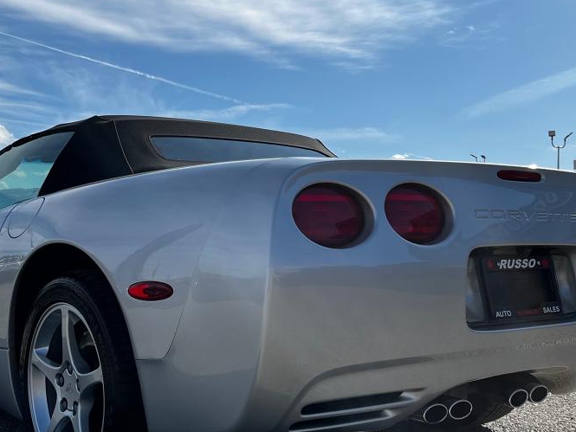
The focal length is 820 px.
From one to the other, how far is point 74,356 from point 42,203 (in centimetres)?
64

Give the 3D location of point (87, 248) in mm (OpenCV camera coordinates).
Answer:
(-642, 103, 2608)

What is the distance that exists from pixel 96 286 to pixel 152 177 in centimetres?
39

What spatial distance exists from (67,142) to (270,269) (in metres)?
1.46

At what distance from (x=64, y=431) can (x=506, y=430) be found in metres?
2.04

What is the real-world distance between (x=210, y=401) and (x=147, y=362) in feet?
0.79

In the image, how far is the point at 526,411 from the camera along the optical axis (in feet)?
13.9

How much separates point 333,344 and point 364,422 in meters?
0.30

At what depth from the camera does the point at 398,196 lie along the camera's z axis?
8.16 ft

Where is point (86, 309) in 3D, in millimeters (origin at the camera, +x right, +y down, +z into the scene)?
(-638, 296, 2558)

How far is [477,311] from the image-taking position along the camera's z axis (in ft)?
8.43

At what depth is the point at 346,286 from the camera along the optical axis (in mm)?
2254

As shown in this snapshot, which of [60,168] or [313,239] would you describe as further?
[60,168]

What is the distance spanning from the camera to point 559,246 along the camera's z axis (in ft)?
9.33

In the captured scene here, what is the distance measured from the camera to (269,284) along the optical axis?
84.9 inches

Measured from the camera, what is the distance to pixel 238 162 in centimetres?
240

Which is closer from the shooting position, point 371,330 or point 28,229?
point 371,330

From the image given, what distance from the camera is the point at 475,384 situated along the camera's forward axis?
2603 millimetres

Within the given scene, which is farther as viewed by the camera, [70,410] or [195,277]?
[70,410]

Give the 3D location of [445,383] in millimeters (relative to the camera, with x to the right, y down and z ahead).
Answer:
(468, 499, 2476)

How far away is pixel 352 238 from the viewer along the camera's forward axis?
2.34 m
